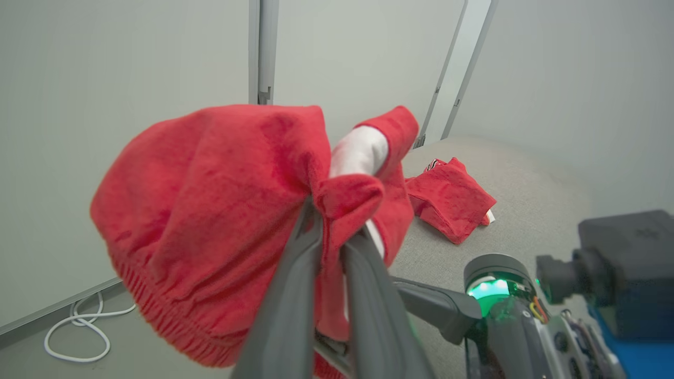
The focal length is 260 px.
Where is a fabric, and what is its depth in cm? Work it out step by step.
Location: (453, 204)
Edges: (423, 171), (474, 228)
Span in the image = sqrt((474 - 423)^2 + (228 - 171)^2) = 76 px
Real span: about 13.2 cm
Depth = focal length * real span / span in the image = 260 * 13.2 / 76 = 45.2 cm
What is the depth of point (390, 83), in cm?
106.7
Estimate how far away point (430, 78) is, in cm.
128.9
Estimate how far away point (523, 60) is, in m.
1.102
